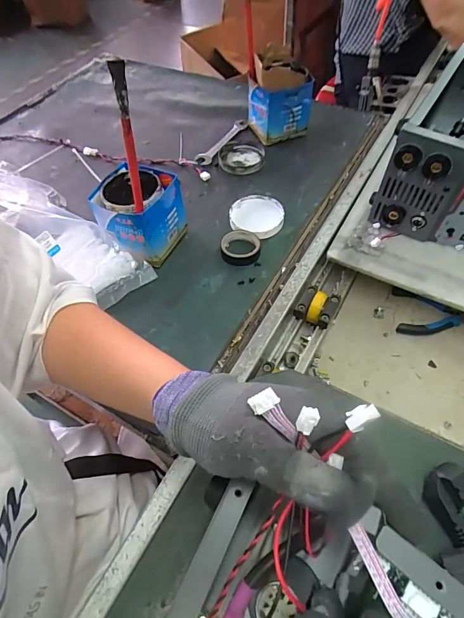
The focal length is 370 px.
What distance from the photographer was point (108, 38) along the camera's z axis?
2.21 m

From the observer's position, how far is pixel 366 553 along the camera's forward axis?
0.21 m

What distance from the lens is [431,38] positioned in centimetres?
97.8

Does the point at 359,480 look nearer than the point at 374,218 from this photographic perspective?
Yes

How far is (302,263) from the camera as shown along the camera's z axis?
1.785 ft

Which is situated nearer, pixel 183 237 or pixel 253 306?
pixel 253 306

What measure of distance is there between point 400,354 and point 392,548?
0.37 m

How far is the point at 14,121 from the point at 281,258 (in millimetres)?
701

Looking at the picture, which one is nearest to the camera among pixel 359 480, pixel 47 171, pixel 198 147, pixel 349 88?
pixel 359 480

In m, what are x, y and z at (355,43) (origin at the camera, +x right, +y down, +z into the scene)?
(0.355, -0.766, 1.065)

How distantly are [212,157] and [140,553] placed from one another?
2.067ft

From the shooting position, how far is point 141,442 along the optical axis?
2.323 feet

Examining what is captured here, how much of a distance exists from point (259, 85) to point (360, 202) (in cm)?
28.3

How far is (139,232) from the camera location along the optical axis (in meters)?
0.49

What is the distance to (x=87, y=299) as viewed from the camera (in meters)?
0.37

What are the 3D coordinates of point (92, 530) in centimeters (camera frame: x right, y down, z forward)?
(-14.0, 22.3, 37.1)

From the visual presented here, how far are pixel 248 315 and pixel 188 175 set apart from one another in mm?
319

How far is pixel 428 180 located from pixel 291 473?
1.460 ft

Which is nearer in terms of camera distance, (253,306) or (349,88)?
(253,306)

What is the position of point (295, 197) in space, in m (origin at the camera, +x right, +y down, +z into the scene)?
(0.108, -0.188, 0.625)

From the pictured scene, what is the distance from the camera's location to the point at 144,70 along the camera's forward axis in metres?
0.90

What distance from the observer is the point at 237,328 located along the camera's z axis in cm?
49.0

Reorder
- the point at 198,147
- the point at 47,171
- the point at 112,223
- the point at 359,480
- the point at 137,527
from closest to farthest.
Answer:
the point at 359,480 → the point at 137,527 → the point at 112,223 → the point at 47,171 → the point at 198,147
